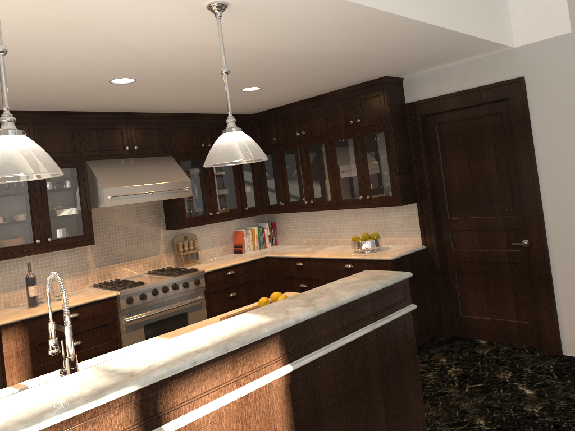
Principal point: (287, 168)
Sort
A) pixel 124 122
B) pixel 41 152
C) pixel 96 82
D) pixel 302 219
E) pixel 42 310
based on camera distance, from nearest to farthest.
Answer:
pixel 41 152 → pixel 96 82 → pixel 42 310 → pixel 124 122 → pixel 302 219

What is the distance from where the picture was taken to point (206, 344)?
6.38ft

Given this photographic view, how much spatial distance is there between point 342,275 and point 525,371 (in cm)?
176

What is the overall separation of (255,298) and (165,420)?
3.85 meters

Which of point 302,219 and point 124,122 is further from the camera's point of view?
point 302,219

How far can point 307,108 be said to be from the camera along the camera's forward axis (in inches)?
217

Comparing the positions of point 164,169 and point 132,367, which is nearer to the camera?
point 132,367

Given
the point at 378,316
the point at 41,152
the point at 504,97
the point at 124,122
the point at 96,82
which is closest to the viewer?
the point at 41,152

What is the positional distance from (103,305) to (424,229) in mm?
3081

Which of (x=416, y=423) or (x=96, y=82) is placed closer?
(x=416, y=423)

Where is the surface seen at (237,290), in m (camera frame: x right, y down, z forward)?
(-0.54, 1.32, 5.36)

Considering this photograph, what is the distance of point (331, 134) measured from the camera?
530 centimetres

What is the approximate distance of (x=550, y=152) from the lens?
4.06 meters

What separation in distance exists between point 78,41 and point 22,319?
2.36 meters

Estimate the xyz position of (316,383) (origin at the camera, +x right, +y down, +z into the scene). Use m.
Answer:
(0.13, 0.97, 2.25)

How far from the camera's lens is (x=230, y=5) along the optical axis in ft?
8.08

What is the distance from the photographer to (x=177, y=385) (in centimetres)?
176

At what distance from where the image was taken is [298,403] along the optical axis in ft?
7.08

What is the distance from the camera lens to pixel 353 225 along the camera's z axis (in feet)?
18.2

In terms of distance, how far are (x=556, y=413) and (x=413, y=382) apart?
3.85 feet

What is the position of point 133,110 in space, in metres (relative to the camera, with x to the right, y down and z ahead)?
(-1.52, -0.58, 4.92)

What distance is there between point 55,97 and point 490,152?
3.76 meters

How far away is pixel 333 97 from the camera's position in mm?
5253
